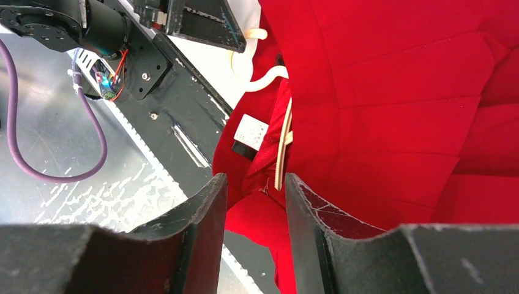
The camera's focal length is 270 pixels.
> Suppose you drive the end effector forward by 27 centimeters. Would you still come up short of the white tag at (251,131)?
no
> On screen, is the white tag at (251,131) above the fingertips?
yes
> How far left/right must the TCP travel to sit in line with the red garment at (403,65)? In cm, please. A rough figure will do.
13 centimeters to the right
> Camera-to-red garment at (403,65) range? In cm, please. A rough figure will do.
roughly 22 centimeters
